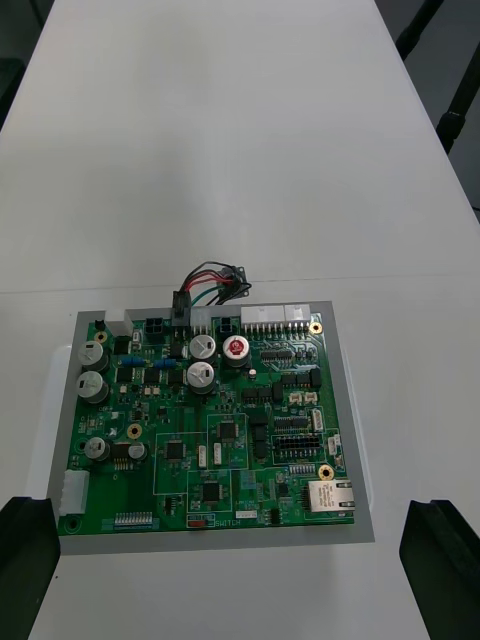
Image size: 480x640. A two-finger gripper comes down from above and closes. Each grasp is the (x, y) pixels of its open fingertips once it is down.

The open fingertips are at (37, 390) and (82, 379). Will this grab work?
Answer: No

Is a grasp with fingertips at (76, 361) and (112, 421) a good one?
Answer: No

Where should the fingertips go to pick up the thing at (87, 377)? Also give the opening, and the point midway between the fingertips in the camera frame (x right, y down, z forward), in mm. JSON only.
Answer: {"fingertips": [[55, 412], [133, 368]], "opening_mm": 57, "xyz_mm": [-93, 46, 263]}

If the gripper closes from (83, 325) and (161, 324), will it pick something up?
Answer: Yes

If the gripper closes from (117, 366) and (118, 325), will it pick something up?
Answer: No

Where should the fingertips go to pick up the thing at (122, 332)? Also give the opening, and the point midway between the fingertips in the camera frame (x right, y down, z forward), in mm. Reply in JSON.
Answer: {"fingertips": [[98, 316], [147, 337]], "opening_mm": 42, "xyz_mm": [-81, 4, 283]}

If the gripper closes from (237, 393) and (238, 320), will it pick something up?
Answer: Yes

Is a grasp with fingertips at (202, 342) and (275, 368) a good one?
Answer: No

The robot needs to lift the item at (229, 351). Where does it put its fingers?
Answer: [[231, 332], [241, 379]]

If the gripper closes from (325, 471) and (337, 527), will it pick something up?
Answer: Yes

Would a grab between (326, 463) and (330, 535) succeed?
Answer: Yes

